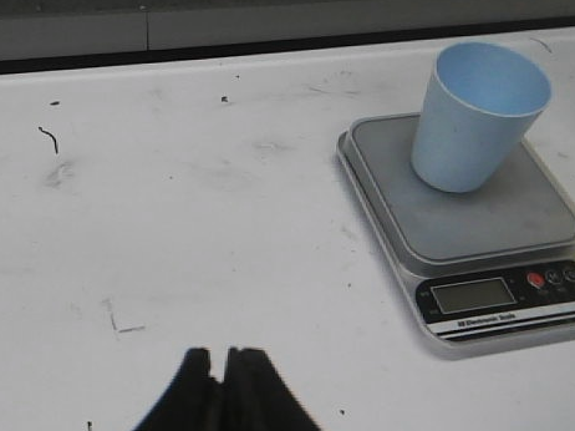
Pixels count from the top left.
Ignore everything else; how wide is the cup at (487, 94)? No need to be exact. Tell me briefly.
Approximately 7 cm.
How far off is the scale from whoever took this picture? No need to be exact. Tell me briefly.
It's about 42 cm away.
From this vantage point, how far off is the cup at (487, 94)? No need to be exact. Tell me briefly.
It's 42 cm away.
